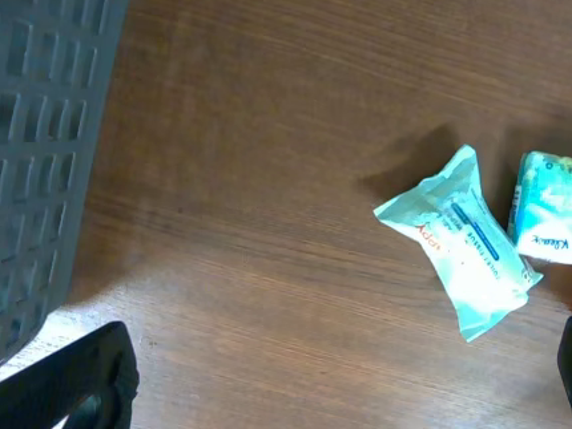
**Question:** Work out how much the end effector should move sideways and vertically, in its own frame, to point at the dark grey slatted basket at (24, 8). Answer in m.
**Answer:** 0.165 m left; 0.060 m up

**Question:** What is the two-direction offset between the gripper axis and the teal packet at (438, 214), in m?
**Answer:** 0.062 m right; 0.076 m down

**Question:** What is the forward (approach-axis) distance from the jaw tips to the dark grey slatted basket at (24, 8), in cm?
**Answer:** 16.4 cm

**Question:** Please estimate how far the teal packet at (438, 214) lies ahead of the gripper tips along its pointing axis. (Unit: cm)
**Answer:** 19.4 cm

